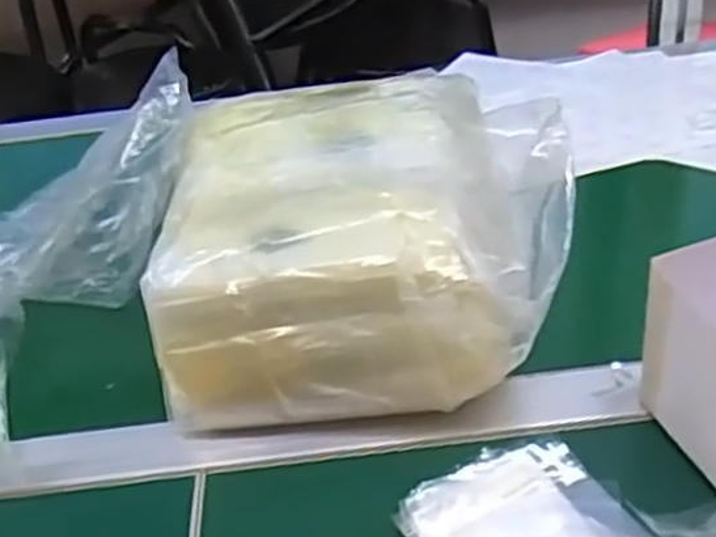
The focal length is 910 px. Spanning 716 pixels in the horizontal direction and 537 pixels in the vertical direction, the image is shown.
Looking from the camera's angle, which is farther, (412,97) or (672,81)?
(672,81)

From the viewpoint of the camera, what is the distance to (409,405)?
19.25 inches

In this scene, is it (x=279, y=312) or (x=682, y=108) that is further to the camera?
(x=682, y=108)

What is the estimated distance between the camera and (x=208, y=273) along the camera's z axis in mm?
468

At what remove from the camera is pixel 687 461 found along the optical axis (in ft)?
1.547

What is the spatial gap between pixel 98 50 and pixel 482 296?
131.9 centimetres

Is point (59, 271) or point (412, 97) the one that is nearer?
point (412, 97)

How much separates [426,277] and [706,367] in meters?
0.137

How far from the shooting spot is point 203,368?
0.492 metres

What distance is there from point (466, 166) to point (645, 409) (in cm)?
16.5

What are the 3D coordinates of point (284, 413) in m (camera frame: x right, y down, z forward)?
(-0.040, 0.079, 0.501)

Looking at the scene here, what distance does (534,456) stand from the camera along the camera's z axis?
1.550ft

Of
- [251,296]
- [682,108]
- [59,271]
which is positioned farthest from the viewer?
[682,108]

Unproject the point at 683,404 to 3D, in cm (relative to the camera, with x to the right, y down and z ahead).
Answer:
(16.2, 6.7, 45.4)

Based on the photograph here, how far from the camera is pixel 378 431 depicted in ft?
1.715

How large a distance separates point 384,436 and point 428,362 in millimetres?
71

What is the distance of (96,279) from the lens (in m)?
0.644

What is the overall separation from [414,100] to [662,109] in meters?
0.308

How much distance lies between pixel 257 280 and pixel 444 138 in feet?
0.463

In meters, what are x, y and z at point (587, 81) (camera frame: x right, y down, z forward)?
(0.209, -0.170, 0.824)

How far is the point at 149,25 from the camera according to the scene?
4.822 feet

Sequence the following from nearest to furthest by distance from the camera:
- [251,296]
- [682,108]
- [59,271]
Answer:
[251,296]
[59,271]
[682,108]

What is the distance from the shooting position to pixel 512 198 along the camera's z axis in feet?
1.586
